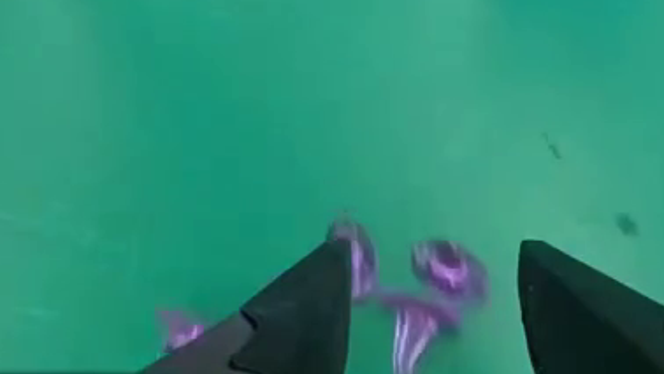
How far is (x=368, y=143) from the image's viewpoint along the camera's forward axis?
18.6cm

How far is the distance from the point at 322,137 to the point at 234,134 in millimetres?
30

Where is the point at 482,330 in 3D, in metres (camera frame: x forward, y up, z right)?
(0.156, -0.040, 0.042)

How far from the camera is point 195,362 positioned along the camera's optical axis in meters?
0.063

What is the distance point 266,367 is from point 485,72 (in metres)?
0.154

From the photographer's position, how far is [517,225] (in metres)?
0.167

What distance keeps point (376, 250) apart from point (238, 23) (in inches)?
4.09

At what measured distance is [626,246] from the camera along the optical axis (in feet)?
0.525

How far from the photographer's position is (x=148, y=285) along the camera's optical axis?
176 mm

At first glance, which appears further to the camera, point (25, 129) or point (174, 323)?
point (25, 129)

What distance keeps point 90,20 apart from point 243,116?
0.081m

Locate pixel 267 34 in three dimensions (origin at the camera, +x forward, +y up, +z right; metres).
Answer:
(0.211, 0.056, -0.023)

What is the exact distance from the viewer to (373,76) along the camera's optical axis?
0.197 meters

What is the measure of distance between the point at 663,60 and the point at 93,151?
0.644ft

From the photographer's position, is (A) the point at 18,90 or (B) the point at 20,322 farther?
(A) the point at 18,90

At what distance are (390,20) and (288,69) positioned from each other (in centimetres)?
4.2

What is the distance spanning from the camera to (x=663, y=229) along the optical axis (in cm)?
16.0

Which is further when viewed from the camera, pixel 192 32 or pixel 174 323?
pixel 192 32

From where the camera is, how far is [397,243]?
170 millimetres

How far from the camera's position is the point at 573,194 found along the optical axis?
0.169 metres

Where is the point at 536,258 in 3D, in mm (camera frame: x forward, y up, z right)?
(92, -12, 34)
